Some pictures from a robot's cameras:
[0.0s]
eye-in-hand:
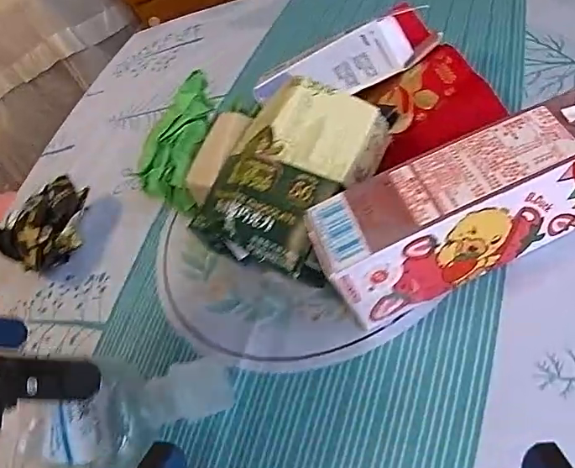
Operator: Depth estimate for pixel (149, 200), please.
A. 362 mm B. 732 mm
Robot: A. 362 mm
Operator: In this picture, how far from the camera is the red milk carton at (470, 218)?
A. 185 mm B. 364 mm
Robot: A. 185 mm
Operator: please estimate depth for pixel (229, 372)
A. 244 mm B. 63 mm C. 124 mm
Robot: A. 244 mm
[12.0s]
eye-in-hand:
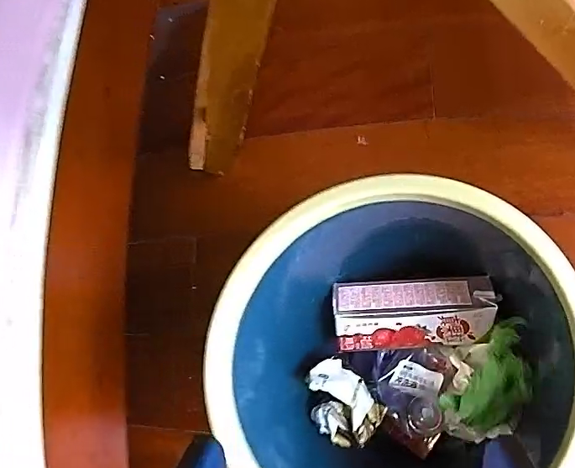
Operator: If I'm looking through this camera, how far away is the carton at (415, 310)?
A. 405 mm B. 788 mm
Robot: A. 405 mm
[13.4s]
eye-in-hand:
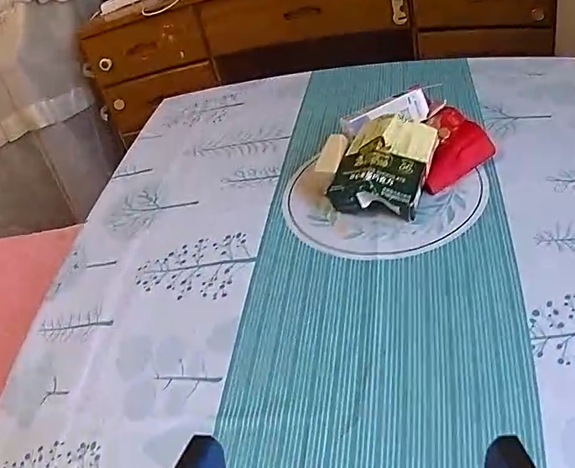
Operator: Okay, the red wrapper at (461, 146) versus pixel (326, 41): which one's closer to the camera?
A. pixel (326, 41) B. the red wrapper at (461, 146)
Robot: B. the red wrapper at (461, 146)
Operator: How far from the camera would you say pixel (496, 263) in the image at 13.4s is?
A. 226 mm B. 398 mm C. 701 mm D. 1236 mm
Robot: B. 398 mm
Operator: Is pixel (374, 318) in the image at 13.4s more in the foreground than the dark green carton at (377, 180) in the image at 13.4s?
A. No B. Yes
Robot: B. Yes
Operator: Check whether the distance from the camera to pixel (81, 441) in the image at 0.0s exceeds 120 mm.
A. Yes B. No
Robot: A. Yes
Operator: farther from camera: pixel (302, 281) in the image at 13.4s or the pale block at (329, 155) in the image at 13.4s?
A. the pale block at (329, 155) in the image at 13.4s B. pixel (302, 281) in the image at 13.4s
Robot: A. the pale block at (329, 155) in the image at 13.4s
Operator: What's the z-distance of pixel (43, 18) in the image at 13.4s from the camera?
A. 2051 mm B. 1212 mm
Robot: B. 1212 mm
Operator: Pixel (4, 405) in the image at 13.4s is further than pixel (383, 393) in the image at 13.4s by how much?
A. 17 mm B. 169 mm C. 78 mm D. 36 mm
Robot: C. 78 mm
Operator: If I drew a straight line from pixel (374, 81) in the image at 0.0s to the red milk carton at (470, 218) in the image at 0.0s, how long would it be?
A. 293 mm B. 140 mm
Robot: B. 140 mm
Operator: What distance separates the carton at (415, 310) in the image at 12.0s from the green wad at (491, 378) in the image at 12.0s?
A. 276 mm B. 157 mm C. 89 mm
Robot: C. 89 mm
